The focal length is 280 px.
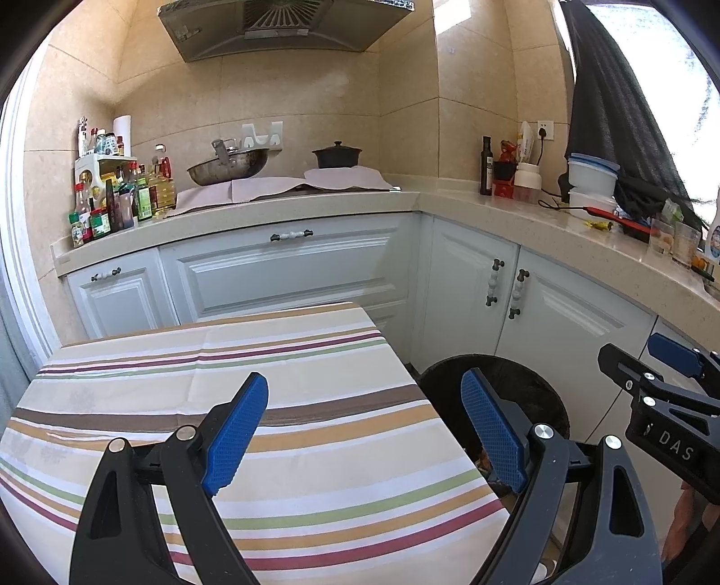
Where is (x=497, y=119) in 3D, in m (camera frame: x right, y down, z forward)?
(0.553, -0.758, 0.857)

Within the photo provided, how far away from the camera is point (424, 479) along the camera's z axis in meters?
0.214

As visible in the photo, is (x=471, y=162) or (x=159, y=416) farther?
(x=471, y=162)

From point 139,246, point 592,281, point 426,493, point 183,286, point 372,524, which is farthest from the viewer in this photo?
point 183,286

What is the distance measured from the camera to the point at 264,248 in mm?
726

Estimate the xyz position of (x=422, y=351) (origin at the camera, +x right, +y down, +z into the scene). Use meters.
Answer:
(0.223, 0.186, 1.024)

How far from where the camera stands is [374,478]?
21.9 cm

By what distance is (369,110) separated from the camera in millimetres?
1133

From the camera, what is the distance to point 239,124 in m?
0.957

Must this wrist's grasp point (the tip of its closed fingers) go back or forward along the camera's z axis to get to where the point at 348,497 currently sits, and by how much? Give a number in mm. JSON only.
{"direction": "forward", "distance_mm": 70}

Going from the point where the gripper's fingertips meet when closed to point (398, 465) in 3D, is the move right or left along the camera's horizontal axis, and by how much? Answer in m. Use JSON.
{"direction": "right", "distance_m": 0.034}

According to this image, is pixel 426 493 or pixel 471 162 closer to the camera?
pixel 426 493

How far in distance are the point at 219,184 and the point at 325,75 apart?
0.784 m

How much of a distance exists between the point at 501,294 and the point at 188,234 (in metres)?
0.813

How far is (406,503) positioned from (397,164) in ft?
4.076

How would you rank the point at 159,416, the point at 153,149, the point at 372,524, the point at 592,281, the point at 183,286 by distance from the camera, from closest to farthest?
the point at 372,524
the point at 159,416
the point at 592,281
the point at 183,286
the point at 153,149

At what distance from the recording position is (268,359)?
37.9 centimetres

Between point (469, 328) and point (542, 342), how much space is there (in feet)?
0.831

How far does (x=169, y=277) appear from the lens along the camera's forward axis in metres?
0.648

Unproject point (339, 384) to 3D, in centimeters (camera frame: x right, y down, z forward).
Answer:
(-3.1, 10.4, 33.6)

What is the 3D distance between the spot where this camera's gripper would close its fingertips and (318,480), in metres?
0.161

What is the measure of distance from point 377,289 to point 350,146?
0.769m

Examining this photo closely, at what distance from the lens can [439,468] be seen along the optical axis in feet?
0.734

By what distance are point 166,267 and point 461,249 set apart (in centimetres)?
83.2

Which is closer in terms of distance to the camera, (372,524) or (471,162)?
(372,524)

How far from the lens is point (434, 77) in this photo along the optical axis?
0.737m

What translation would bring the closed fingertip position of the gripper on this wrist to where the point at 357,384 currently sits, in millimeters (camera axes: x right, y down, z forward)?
(-8, 68, 206)
